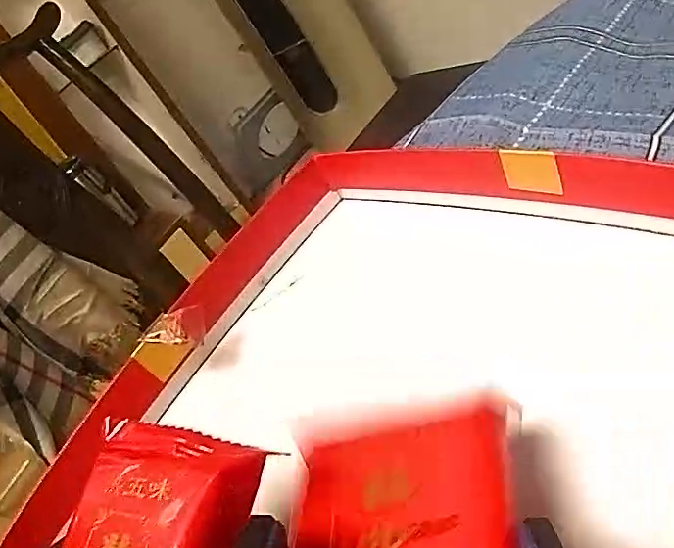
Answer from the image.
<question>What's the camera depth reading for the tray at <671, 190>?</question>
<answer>178 millimetres</answer>
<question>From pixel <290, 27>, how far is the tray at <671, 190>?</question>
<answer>1744 millimetres</answer>
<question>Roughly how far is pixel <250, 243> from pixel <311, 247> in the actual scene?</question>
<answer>30 millimetres</answer>
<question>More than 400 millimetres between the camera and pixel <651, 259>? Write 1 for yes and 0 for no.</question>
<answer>0</answer>
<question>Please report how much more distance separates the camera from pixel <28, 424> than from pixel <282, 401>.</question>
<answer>364 millimetres</answer>
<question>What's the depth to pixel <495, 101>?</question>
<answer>321 millimetres</answer>
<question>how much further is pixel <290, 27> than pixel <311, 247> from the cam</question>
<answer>1446 millimetres</answer>
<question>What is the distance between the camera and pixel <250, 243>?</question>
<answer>288 millimetres</answer>
